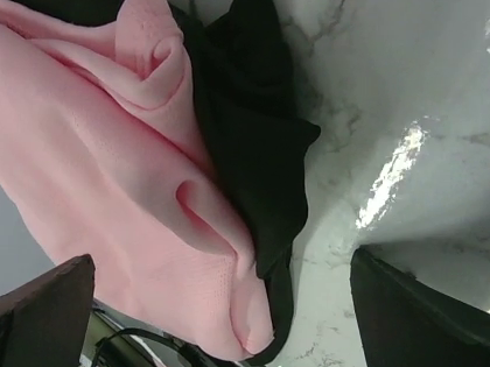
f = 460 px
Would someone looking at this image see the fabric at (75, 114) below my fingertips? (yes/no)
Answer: no
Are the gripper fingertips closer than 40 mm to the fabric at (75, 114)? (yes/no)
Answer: no
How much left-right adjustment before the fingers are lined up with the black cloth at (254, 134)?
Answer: 9 mm right
